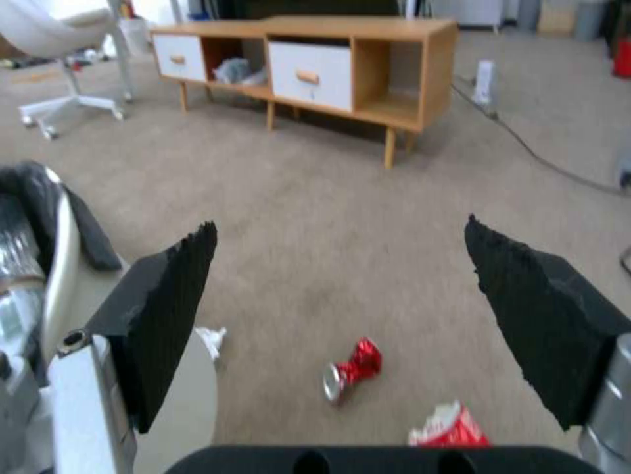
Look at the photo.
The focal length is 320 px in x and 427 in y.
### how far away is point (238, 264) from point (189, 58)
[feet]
4.3

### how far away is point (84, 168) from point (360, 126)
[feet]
4.5

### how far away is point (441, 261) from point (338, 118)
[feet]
3.5

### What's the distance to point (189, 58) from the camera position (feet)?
6.1

